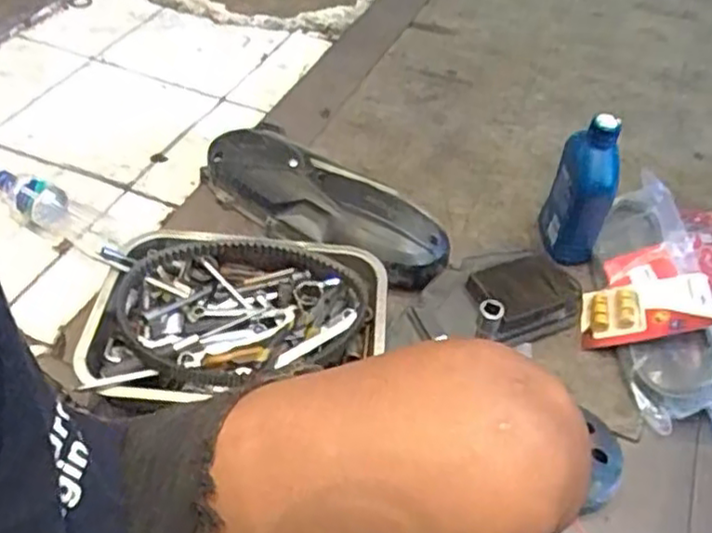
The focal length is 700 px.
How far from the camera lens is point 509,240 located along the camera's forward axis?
3.765 feet

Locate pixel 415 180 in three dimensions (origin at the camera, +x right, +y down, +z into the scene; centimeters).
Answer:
(10.6, -15.1, 123.3)

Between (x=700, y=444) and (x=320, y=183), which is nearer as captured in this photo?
(x=700, y=444)

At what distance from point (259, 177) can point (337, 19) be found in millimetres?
766

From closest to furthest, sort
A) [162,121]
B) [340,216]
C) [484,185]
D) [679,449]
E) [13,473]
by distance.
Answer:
1. [13,473]
2. [679,449]
3. [340,216]
4. [484,185]
5. [162,121]

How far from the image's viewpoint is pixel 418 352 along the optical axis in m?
0.325

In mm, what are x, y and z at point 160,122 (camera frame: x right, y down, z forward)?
(-420, -311, 1504)

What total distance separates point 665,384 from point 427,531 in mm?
728

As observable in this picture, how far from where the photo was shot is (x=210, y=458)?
331mm

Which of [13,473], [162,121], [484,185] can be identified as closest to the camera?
[13,473]

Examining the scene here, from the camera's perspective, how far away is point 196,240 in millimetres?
1006

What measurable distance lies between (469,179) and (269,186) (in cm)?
35.6

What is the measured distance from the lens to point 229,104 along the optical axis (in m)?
1.472

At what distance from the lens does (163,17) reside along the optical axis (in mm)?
1775

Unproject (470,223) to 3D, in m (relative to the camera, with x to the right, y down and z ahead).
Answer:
(0.195, -0.073, 1.186)

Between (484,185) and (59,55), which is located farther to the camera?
(59,55)

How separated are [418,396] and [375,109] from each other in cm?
117.1

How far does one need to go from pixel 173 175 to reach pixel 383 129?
15.47 inches

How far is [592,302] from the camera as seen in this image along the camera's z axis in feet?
3.270

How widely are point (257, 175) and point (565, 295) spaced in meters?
0.528

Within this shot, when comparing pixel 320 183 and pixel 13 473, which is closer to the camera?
pixel 13 473

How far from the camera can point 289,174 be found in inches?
44.63

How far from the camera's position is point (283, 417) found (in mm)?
332
